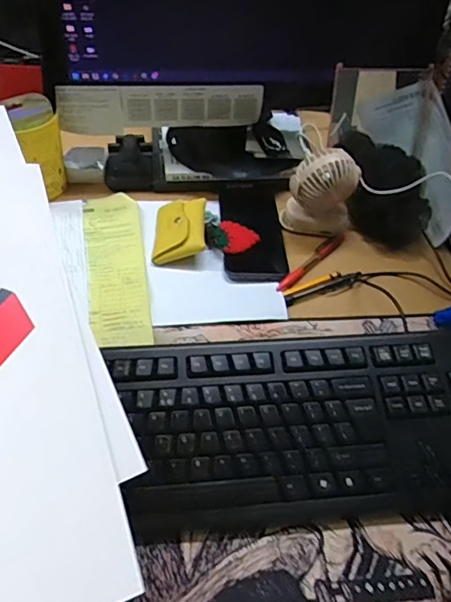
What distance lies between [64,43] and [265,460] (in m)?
0.51

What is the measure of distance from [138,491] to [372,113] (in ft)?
2.19

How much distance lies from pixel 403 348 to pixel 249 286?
0.18 meters

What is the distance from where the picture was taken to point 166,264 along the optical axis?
586 millimetres

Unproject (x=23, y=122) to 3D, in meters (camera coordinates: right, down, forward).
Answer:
(-0.240, -0.211, 0.584)

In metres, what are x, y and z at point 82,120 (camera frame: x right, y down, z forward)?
(-0.182, -0.230, 0.630)

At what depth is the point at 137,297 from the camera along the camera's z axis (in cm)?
55.3

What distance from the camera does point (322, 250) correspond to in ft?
2.03

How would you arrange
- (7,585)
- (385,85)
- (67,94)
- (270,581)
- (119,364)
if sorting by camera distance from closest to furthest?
(7,585)
(270,581)
(119,364)
(67,94)
(385,85)

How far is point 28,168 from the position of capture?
0.39 m

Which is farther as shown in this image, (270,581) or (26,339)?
(270,581)

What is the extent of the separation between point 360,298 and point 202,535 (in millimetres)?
304

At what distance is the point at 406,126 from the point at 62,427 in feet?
2.10

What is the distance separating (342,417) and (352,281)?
20.1 cm

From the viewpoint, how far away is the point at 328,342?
1.534 feet

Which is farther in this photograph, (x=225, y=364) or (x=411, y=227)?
(x=411, y=227)

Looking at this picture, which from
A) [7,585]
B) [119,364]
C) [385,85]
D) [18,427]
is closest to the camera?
[7,585]

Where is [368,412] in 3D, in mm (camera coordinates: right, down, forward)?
(121, 94, 436)

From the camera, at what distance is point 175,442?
41.0cm

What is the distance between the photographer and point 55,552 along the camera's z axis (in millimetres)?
291

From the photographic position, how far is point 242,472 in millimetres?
407

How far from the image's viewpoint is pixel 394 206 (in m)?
0.62

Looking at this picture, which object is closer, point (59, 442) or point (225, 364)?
point (59, 442)
